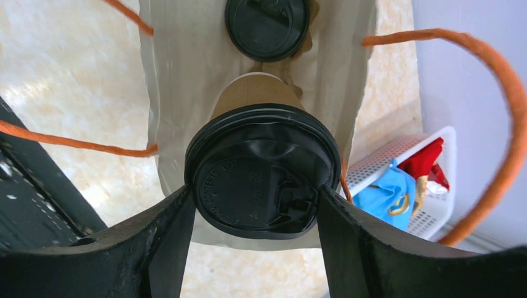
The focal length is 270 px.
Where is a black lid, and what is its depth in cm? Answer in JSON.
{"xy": [262, 161], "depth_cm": 12.7}
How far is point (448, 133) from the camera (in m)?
0.57
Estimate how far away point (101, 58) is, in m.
0.33
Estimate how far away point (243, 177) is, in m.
0.13
